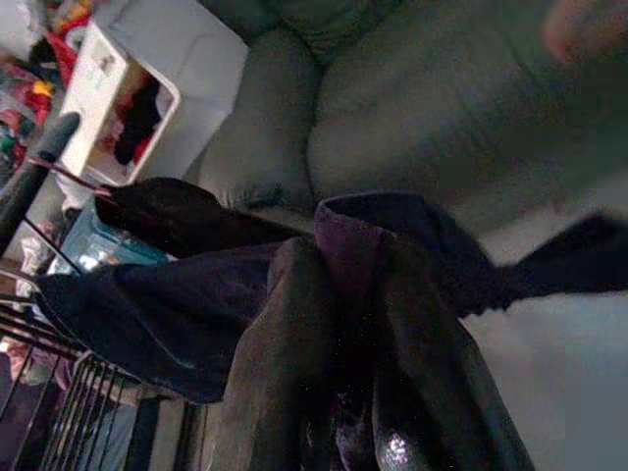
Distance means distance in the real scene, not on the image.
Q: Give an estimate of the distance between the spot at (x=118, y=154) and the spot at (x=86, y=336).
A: 61.6 centimetres
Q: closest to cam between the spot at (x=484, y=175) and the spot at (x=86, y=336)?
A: The spot at (x=86, y=336)
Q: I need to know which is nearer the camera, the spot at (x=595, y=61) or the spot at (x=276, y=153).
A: The spot at (x=595, y=61)
